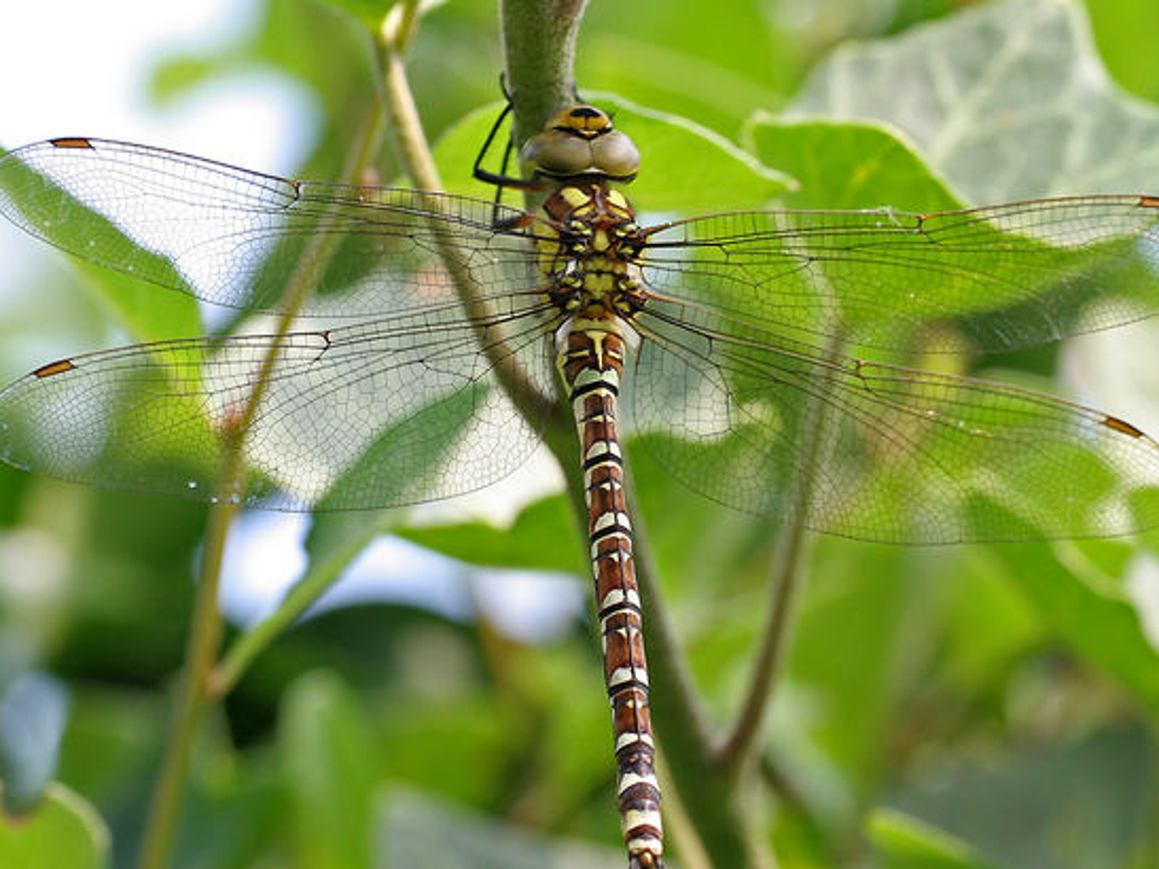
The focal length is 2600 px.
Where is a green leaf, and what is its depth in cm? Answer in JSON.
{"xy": [1018, 104], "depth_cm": 23.4}
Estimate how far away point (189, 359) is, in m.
0.233
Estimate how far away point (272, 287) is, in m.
0.236
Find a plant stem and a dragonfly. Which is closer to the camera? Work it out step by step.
Plant stem: at (782, 592), depth: about 22.1 cm
Dragonfly: at (609, 350), depth: about 25.2 cm
Comparison: 22.1 < 25.2
Answer: plant stem
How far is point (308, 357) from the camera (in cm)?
24.2
